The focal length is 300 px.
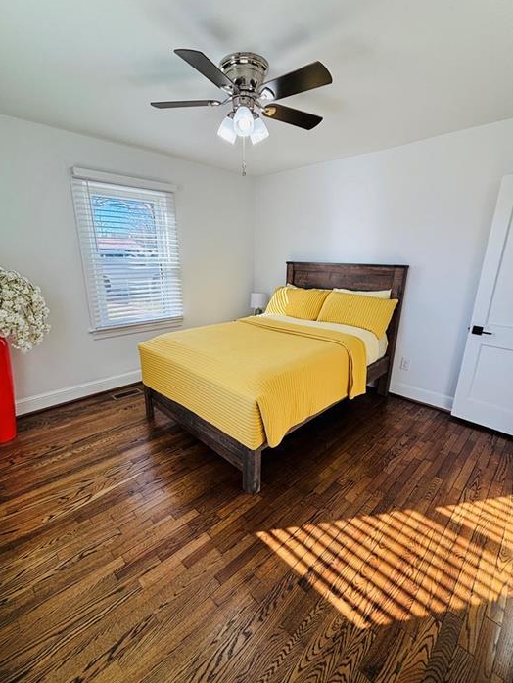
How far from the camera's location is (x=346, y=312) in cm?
305

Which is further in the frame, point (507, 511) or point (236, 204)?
point (236, 204)

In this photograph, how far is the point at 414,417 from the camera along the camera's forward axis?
2815mm

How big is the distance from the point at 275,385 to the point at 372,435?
124 cm

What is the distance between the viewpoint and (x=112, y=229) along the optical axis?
3.03 meters

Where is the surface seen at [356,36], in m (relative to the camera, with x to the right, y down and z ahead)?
(0.49, -1.50, 1.50)

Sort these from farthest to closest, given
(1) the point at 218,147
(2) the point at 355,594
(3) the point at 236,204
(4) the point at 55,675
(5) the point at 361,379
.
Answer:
1. (3) the point at 236,204
2. (1) the point at 218,147
3. (5) the point at 361,379
4. (2) the point at 355,594
5. (4) the point at 55,675

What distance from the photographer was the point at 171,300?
3.64m

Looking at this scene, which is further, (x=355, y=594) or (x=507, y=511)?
(x=507, y=511)

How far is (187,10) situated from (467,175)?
2440mm

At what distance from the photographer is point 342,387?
237 centimetres

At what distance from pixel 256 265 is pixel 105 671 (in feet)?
14.0

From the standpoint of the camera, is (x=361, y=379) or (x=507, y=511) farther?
(x=361, y=379)

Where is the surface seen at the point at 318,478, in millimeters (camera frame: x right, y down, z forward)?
(421, 937, 1996)

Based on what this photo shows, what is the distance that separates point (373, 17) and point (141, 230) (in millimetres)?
2581

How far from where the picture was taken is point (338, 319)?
10.1 ft

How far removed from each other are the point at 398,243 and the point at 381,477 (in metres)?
2.28

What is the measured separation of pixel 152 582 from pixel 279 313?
2.76m

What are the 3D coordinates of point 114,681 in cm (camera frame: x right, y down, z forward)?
(-51, 121, 102)

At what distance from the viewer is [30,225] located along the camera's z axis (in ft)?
8.46

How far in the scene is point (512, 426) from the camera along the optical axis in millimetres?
2447

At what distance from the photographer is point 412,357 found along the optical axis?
3102 millimetres

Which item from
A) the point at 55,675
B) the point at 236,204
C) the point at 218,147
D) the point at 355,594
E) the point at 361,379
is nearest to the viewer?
the point at 55,675
